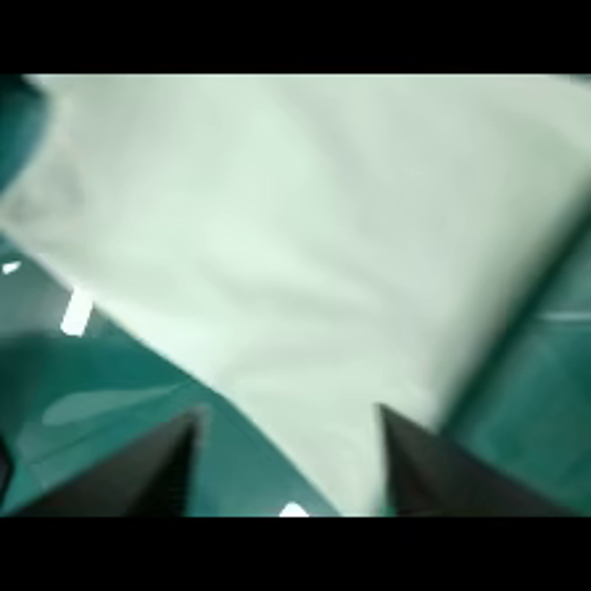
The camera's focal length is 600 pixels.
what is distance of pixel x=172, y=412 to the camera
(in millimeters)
308 millimeters
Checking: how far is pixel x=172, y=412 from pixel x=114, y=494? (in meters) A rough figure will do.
0.20 meters
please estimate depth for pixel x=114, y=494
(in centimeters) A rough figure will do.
11 centimeters
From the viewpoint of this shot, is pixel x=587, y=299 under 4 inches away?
Nope
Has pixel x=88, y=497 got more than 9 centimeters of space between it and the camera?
Yep
